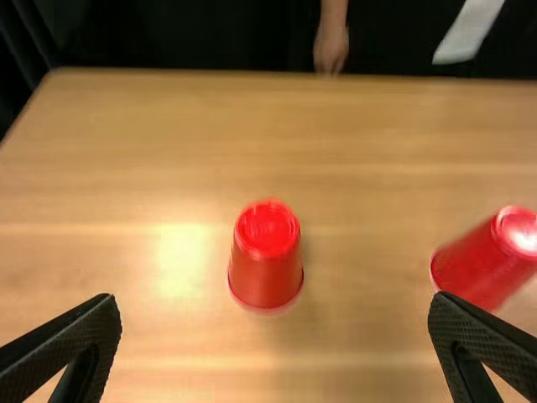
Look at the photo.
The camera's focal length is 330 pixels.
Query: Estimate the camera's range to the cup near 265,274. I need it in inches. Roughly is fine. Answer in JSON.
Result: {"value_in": 13}
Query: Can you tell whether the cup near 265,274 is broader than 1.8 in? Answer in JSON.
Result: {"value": true}
